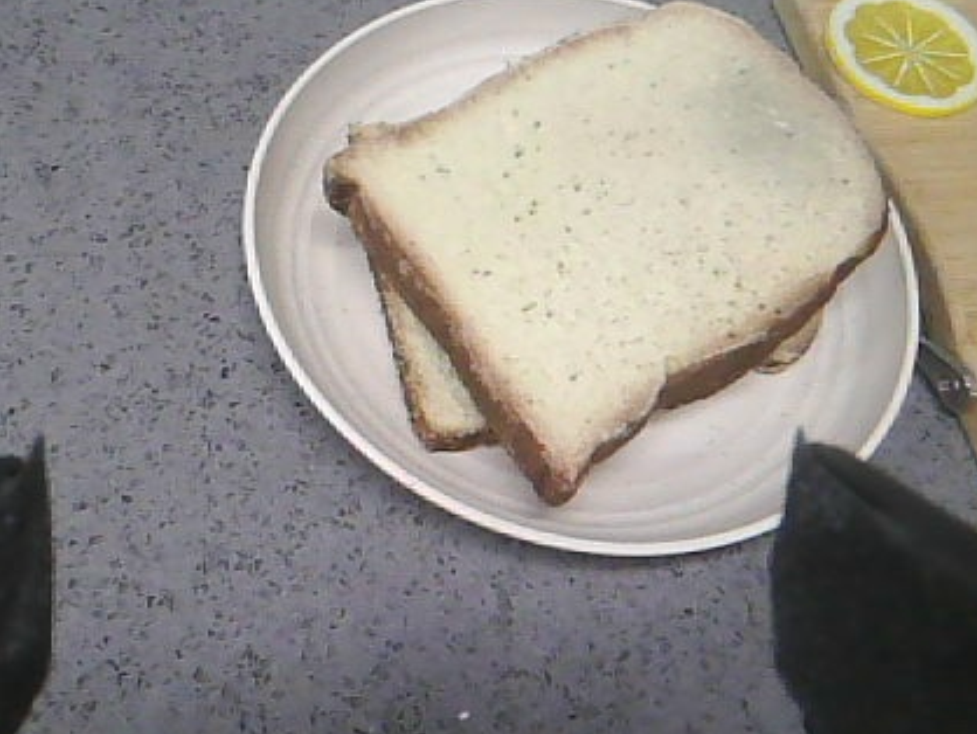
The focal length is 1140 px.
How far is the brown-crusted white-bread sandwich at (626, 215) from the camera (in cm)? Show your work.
Real size ~ 10.6 cm
Edges: (520, 63), (738, 375)
Size in the image = sqrt((738 - 520)**2 + (375 - 63)**2) = 381 px
Distance from the camera = focal length * real size / size in the image = 1140 * 10.6 / 381 = 31.7 cm
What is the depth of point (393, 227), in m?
0.302
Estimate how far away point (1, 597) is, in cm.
9.0
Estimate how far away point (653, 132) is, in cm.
32.1
